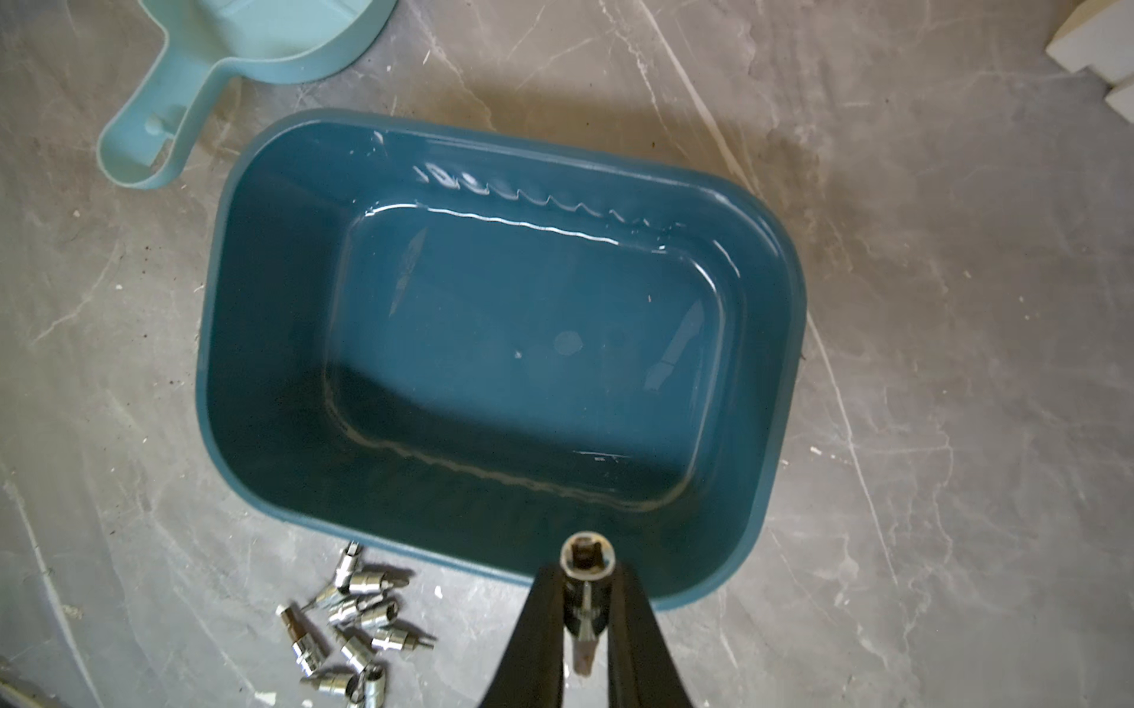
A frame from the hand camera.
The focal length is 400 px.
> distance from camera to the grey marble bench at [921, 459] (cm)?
21.4 cm.
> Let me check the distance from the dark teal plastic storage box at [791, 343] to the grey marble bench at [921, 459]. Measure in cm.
About 12.7 cm apart.
